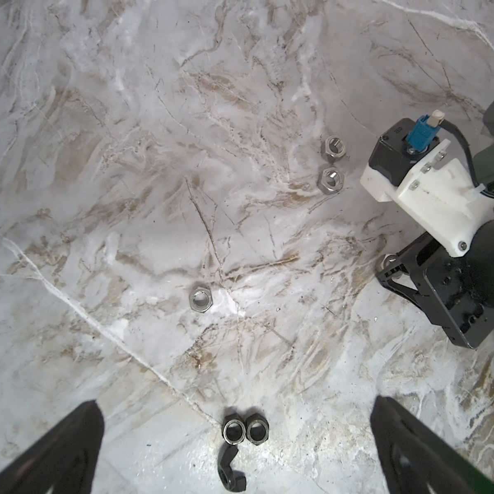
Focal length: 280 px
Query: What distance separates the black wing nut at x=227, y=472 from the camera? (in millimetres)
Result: 246
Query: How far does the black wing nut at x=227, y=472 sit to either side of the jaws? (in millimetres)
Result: 9 to the left
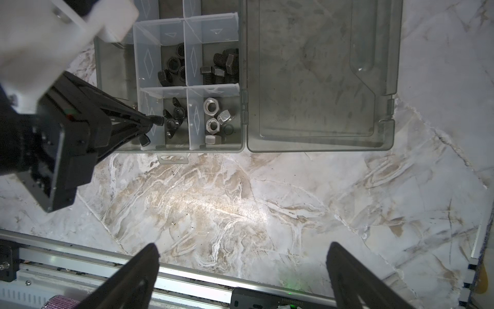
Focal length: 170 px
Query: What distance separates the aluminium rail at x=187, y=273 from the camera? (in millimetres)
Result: 298
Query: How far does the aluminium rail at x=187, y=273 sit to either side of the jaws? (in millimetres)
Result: 94 to the left
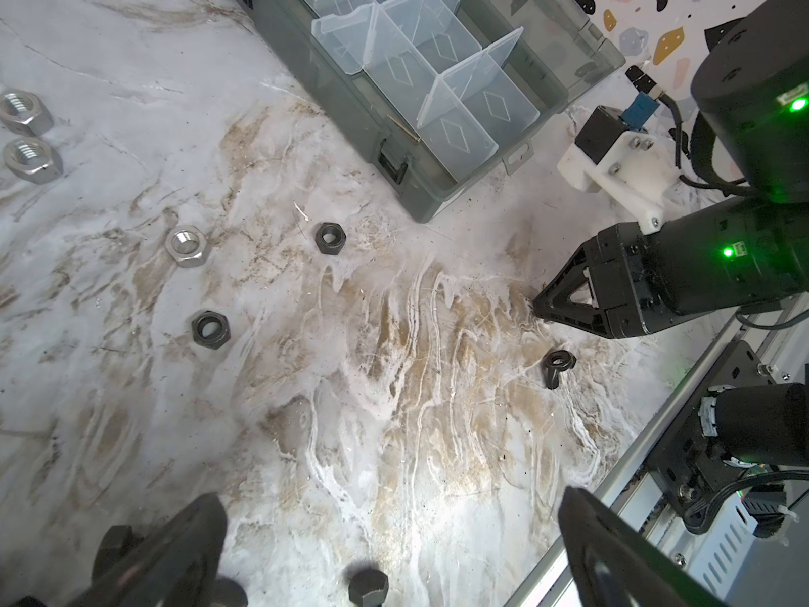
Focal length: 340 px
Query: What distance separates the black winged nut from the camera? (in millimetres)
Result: 294
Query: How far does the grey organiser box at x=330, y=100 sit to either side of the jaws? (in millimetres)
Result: 49 to the left
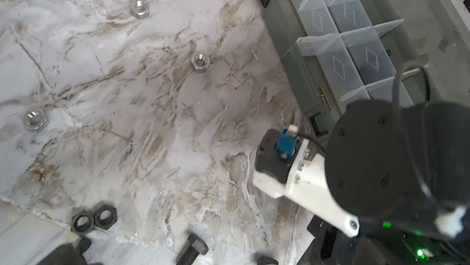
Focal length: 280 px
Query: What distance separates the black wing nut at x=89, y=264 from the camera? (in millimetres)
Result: 278
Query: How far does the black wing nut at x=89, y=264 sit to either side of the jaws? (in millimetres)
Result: 127 to the left
